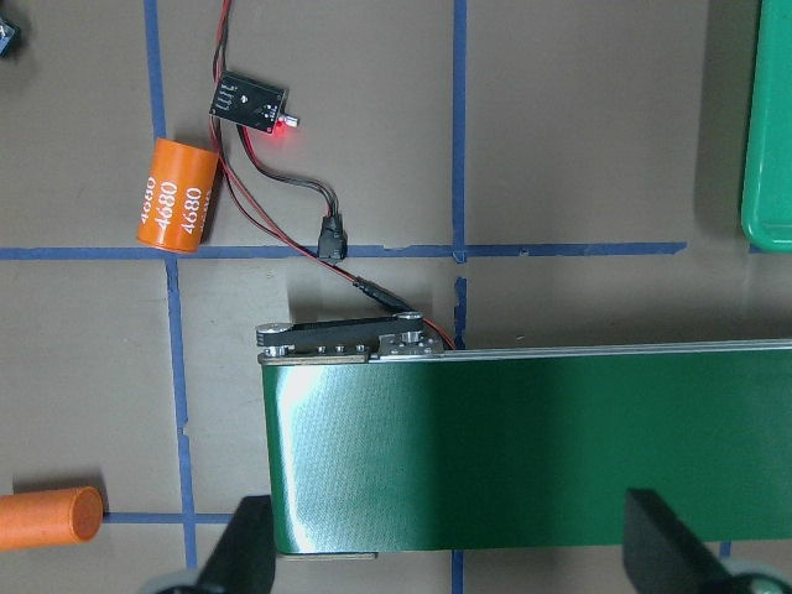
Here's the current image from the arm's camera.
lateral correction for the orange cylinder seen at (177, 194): left
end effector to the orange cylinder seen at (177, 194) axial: 0.28 metres
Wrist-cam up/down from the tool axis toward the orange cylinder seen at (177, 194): up
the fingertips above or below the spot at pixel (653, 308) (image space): below
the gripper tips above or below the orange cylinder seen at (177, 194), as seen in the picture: below
